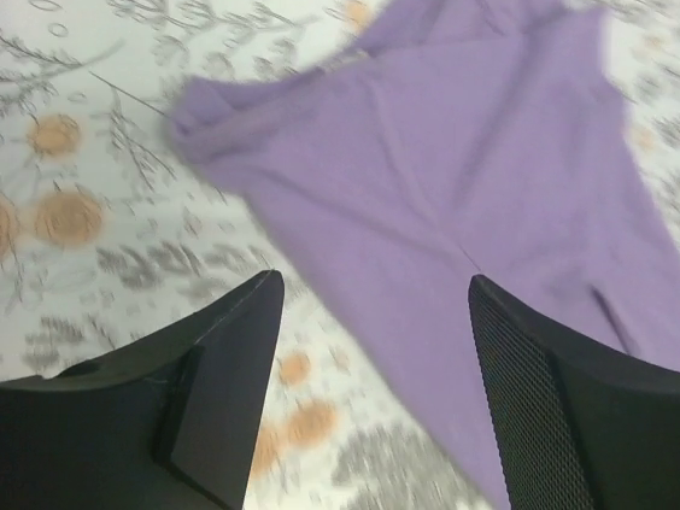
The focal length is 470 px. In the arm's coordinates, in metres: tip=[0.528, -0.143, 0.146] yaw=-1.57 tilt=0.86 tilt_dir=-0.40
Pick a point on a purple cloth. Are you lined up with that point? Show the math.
Purple cloth: at (453, 154)
Where the gripper would land, going straight down: (280, 235)
Gap right in the image ≈ 0.107 m
Gap up in the image ≈ 0.047 m
Image right, in the arm's axes = (cos(yaw), sin(yaw)) = (cos(-1.57), sin(-1.57)) = (0.001, -1.000)
Image up, in the arm's axes = (-sin(yaw), cos(yaw)) = (1.000, 0.001)
Move = gap right · image right + gap up · image up = 0.107 · (0.001, -1.000) + 0.047 · (1.000, 0.001) = (0.047, -0.107) m
New position = tip + move = (0.528, -0.143) + (0.047, -0.107) = (0.575, -0.250) m
Distance to move = √(0.047² + (-0.107)²) = 0.117 m
Lined up (within 0.02 m)? 0.117 ≥ 0.02, so no
